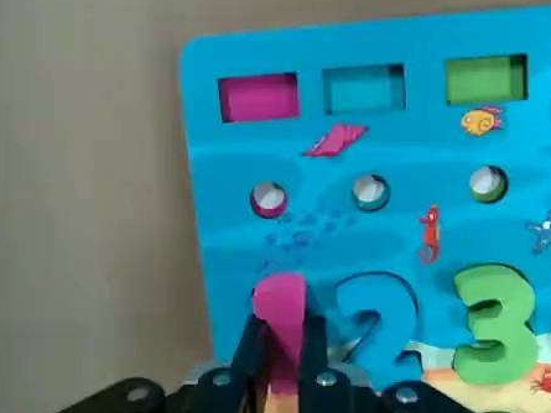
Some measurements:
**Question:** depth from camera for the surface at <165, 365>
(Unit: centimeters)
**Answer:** Somewhere near 18.8 cm.

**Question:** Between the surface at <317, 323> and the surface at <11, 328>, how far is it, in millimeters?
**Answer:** Approximately 124 mm.

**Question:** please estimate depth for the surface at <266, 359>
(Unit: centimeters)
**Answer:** 14.4 cm or so.

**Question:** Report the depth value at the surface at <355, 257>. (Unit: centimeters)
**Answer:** Approximately 16.8 cm.

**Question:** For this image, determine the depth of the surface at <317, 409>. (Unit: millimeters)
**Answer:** I'd say 97 mm.

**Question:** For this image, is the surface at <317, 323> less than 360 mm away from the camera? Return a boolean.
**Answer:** true

